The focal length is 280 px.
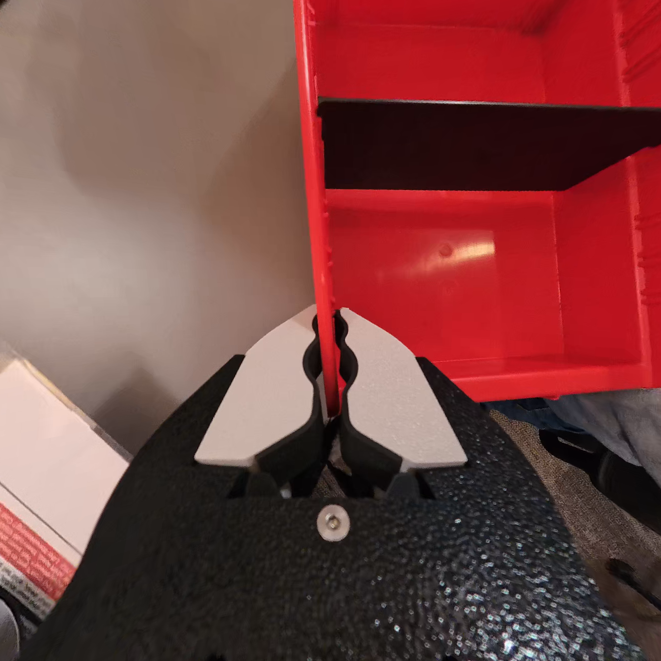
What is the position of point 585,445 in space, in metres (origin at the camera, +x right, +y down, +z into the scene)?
(0.417, 0.188, 0.454)

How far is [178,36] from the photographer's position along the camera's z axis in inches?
8.20

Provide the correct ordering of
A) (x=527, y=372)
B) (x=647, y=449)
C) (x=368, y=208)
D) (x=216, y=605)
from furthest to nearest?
1. (x=647, y=449)
2. (x=368, y=208)
3. (x=527, y=372)
4. (x=216, y=605)

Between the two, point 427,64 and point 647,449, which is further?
point 647,449

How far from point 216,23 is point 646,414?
1.501ft

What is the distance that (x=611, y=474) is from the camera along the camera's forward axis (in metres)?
0.278

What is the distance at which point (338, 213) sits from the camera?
0.200 meters

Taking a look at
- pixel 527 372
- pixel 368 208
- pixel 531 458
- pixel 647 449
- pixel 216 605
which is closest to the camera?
pixel 216 605

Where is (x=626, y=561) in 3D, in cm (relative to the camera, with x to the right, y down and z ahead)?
(108.5, 84.6, 101.6)

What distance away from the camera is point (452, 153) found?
0.156 meters

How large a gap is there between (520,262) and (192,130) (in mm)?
269

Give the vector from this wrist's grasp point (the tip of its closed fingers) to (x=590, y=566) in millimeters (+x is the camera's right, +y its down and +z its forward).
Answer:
(932, 857, 852)

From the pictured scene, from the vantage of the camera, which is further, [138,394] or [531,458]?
[531,458]

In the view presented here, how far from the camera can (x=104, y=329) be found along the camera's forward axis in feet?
0.676

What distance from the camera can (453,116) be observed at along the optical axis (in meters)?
0.130

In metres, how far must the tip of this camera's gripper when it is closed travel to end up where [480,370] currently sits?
0.106

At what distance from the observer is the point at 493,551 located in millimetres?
46

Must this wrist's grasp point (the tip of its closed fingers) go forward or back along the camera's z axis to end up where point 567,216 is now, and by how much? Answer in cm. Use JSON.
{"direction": "forward", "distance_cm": 6.4}

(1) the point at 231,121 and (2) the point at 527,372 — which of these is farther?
(1) the point at 231,121

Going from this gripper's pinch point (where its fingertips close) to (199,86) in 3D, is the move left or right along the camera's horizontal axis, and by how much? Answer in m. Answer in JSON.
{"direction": "left", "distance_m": 0.099}

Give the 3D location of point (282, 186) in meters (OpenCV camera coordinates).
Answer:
(-0.037, -0.112, 0.214)

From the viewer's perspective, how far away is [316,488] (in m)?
0.213

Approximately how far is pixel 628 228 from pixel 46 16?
0.428m

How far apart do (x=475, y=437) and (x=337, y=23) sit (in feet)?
0.943

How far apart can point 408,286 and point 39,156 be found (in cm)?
28.7

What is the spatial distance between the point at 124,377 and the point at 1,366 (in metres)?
0.062

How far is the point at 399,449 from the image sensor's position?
66 mm
